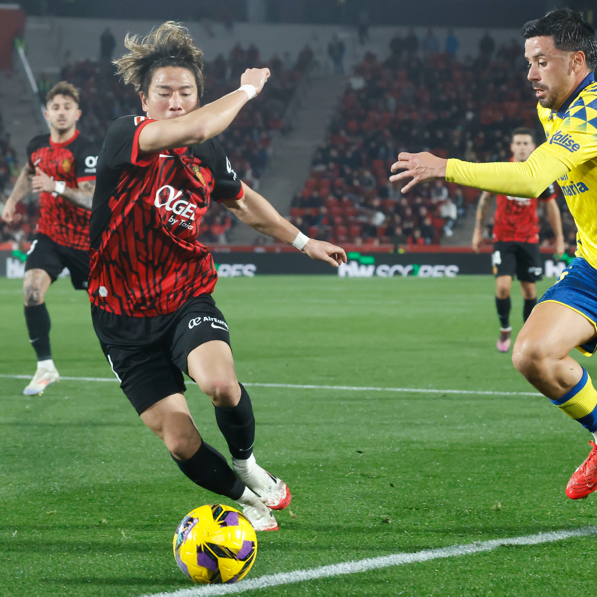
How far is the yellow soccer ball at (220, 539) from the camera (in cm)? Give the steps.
Edges: (173, 543), (257, 543)
True span ≈ 30.9 cm
Apparent span = 257 − 173 = 84 px
Focal length ≈ 1920 px
Depth = focal length × true span / apparent span = 1920 × 30.9 / 84 = 706.3 cm
